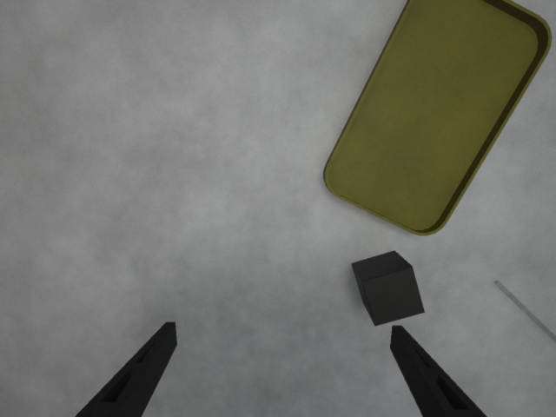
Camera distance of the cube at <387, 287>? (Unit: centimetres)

I'd say 19.2cm.

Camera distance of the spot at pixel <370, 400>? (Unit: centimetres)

I'd say 24.4cm.

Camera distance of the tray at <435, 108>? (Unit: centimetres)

I'd say 20.0cm.

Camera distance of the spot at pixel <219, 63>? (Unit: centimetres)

I'd say 20.2cm.

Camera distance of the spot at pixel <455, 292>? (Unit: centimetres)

I'd say 22.5cm.

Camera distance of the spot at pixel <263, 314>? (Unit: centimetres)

I'd say 23.3cm.

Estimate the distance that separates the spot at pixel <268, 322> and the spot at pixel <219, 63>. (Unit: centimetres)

I'd say 19.0cm.

